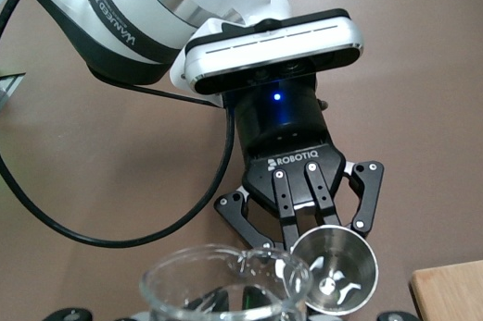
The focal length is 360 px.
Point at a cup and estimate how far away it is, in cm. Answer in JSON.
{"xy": [228, 304], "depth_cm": 13.9}
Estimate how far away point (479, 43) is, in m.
0.503
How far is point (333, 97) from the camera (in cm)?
48.8
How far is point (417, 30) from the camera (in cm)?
55.0
